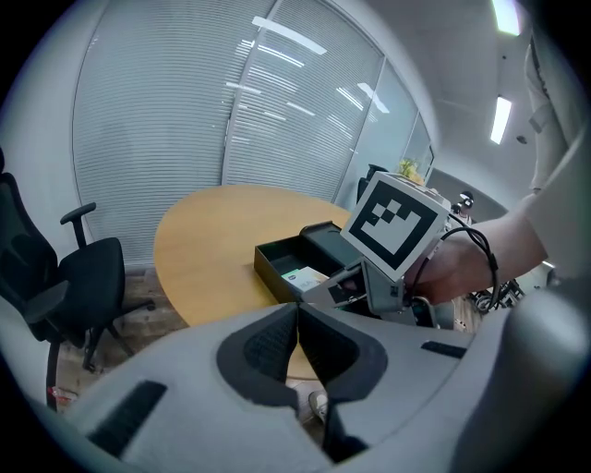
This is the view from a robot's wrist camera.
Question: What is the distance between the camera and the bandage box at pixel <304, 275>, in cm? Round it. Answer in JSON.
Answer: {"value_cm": 22}

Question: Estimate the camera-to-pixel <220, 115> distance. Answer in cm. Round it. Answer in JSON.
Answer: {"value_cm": 59}

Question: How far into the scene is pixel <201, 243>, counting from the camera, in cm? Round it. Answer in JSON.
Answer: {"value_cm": 28}

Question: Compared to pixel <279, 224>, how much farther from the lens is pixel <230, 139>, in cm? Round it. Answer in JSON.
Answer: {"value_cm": 23}

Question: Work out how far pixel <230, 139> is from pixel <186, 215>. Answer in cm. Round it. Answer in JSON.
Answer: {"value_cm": 62}

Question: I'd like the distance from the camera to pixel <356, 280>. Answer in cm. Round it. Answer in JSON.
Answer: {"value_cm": 13}

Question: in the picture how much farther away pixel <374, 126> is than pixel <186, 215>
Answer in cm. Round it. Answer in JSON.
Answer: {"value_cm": 74}

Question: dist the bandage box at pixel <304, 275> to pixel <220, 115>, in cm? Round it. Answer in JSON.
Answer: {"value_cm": 96}

